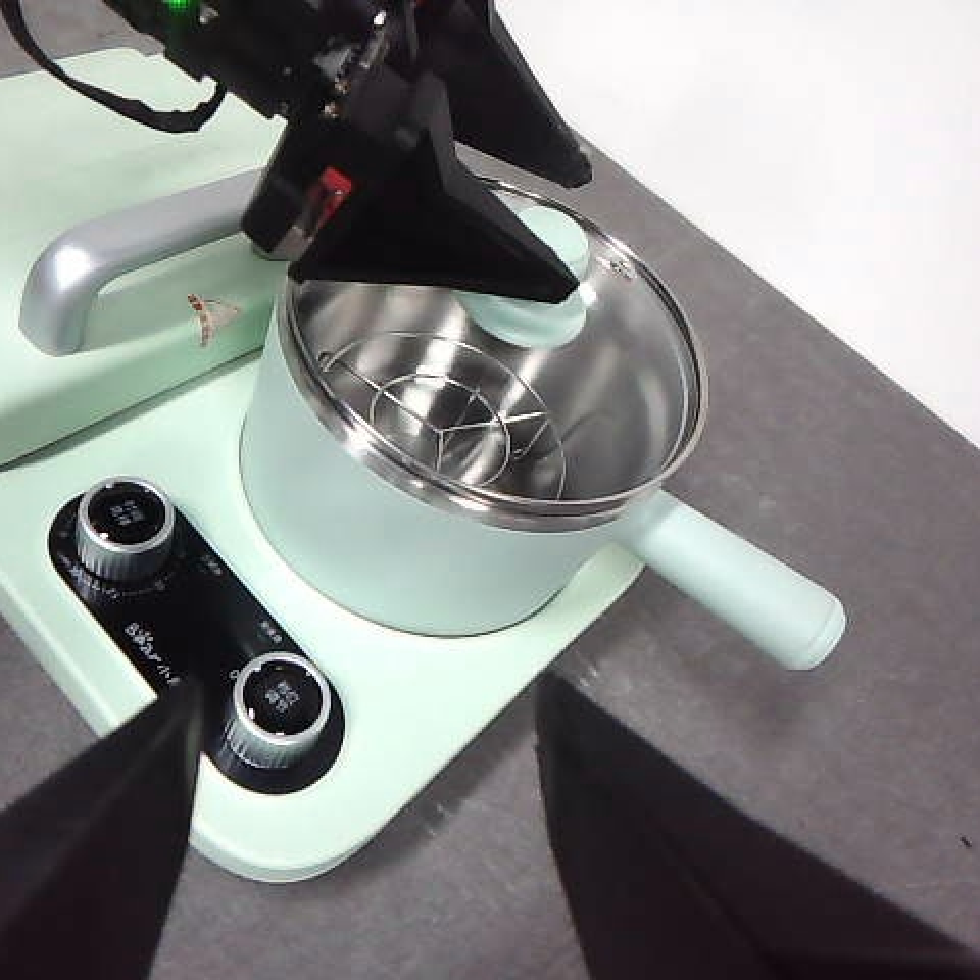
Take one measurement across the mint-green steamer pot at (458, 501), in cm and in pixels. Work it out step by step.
True size ≈ 15.4 cm
Edge pixels: (326, 595), (704, 389)
Apparent size = √((704 − 326)² + (595 − 389)²) = 430 px
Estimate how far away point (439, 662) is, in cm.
34.7
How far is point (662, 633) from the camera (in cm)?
45.7
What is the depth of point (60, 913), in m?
0.079
